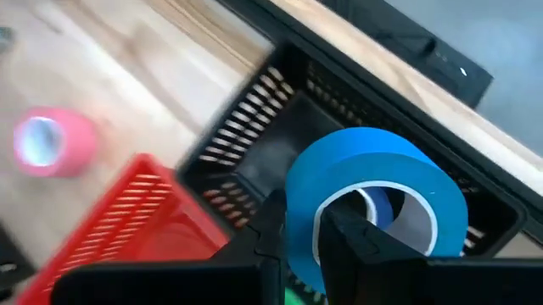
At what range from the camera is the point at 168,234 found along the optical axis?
224mm

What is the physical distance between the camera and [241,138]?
19.2 centimetres

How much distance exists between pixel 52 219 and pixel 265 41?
0.258m

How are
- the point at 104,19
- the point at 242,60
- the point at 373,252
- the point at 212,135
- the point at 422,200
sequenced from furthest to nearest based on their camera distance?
the point at 104,19, the point at 242,60, the point at 212,135, the point at 422,200, the point at 373,252

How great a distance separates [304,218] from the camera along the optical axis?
0.277 feet

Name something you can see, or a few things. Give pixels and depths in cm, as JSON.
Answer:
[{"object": "blue tape roll", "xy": [373, 181], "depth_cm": 8.0}]

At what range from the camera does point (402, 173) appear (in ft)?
0.257

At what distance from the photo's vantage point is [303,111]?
0.665ft

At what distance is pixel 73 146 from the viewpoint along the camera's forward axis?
231mm

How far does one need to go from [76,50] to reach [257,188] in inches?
8.88

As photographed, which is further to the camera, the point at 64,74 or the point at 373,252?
the point at 64,74

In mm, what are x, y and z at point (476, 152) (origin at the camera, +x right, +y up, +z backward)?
(100, 0, -136)

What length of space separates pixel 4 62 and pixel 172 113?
8.40 inches

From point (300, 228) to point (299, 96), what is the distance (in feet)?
0.445

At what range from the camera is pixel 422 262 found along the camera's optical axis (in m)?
0.039

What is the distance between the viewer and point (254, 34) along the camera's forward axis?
21.6 centimetres

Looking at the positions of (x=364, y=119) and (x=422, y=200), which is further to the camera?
(x=364, y=119)

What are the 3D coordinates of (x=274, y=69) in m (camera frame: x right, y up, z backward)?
(-0.001, 0.051, -0.168)
